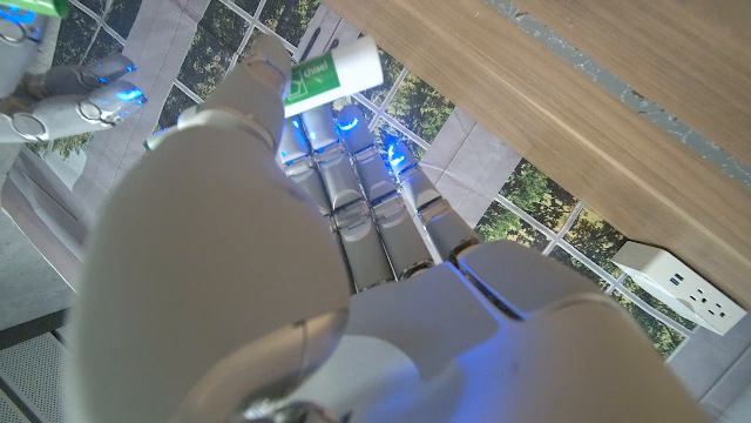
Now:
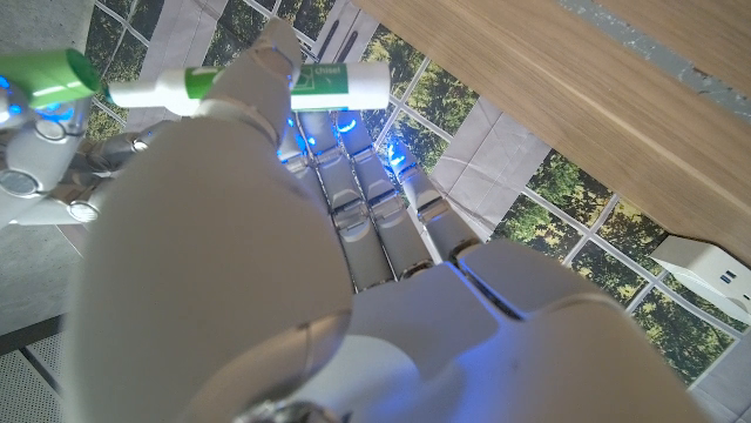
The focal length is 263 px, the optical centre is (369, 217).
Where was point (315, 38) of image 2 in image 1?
[296, 44]
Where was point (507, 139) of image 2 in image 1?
[481, 148]
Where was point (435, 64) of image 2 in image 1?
[414, 74]
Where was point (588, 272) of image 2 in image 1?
hidden
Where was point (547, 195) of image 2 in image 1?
[518, 202]
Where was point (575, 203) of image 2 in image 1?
[544, 210]
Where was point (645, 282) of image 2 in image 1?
[607, 284]
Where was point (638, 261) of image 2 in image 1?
[601, 265]
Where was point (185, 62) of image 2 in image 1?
[164, 64]
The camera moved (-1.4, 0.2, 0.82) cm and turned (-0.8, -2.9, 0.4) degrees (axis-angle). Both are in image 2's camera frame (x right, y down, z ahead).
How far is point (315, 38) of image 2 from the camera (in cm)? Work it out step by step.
Same point in image 1: (296, 44)
Lens distortion: small, but non-square pixels can throw off triangulation
Depth ≈ 54.0 cm
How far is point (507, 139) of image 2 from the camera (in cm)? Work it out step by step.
Same point in image 1: (481, 148)
Lens distortion: small
With the camera's turn undone = (481, 148) rotated by (0.8, 2.9, -0.4) degrees = (497, 142)
Disparity in x = 497 - 507 = -10 px
Pixels from centre = 497 - 369 = 128 px
Depth = (focal length · move right - pixels from centre · move ahead) / disparity = (263 · (-1.4) - 128 · 0.82) / (-10) = (-368.2 - 104.96) / (-10) = -473.16 / (-10) = 47.3 cm
